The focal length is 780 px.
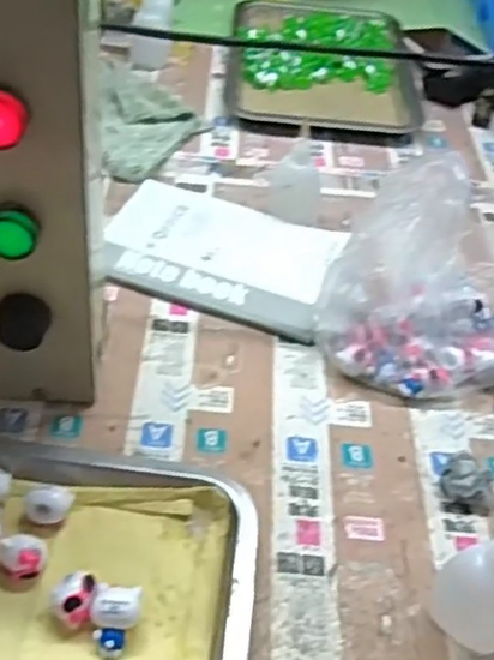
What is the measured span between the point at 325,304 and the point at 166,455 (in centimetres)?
16.9

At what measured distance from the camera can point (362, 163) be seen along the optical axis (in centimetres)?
77.4

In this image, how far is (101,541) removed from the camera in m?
0.431

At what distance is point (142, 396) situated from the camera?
1.710ft

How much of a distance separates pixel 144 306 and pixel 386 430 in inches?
7.88

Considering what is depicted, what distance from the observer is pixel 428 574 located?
0.451 meters

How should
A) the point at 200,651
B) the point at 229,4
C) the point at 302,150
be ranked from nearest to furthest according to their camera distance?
the point at 200,651 → the point at 302,150 → the point at 229,4

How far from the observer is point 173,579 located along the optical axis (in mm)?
424

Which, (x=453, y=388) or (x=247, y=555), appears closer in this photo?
(x=247, y=555)

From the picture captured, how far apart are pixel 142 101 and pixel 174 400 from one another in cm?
37.2

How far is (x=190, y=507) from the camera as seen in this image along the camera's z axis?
45.0cm

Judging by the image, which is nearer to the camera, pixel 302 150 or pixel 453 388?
pixel 453 388

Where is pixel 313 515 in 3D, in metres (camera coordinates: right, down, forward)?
(0.040, 0.112, 0.471)

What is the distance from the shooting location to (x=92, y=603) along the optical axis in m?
0.388

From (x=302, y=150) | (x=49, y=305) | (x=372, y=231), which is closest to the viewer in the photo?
(x=49, y=305)

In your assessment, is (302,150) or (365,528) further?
(302,150)

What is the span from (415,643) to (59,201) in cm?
30.3

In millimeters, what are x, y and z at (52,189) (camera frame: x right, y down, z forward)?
(-102, -74, 404)

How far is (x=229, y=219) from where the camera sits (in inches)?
26.63

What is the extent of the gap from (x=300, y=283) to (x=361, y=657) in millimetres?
287

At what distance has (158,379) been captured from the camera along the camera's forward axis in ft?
1.752

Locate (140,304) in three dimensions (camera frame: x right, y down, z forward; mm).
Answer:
(-81, -20, 588)

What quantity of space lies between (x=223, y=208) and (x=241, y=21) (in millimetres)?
365
